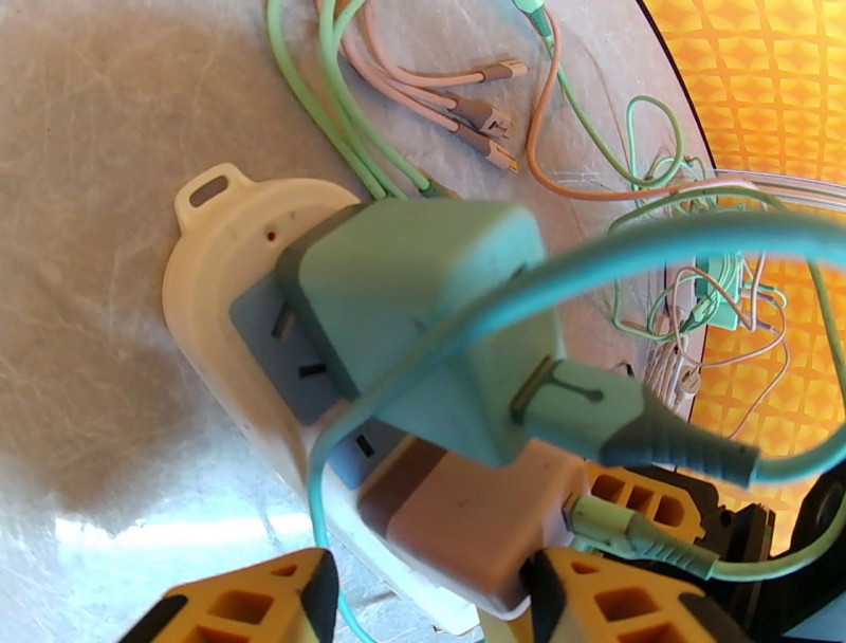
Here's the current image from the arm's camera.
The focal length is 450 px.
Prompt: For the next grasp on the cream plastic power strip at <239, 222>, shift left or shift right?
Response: left

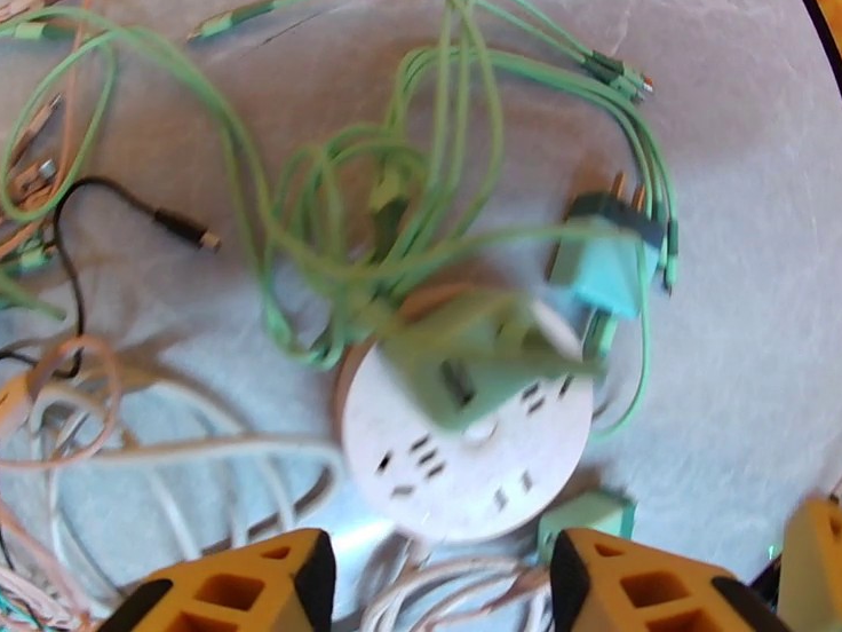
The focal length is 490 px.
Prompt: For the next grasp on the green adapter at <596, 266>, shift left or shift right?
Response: right

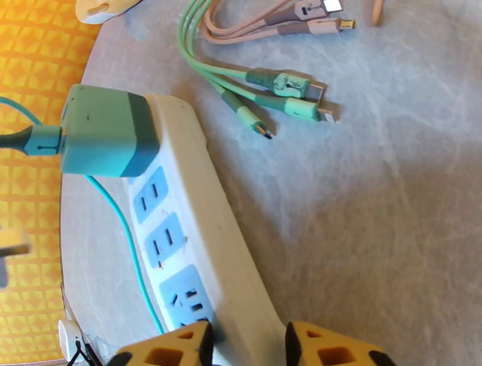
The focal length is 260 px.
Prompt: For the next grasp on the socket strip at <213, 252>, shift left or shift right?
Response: left

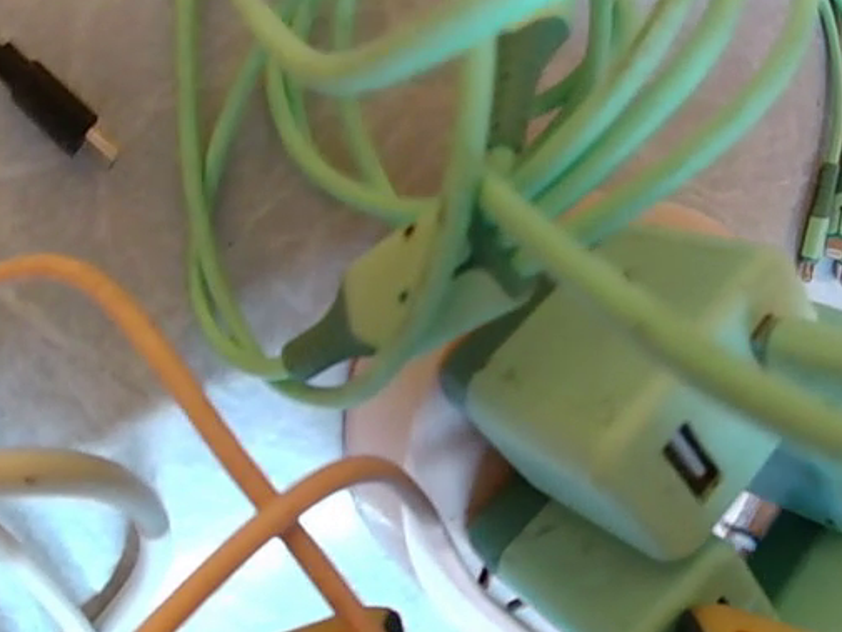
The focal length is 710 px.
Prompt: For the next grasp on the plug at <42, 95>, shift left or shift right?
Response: left

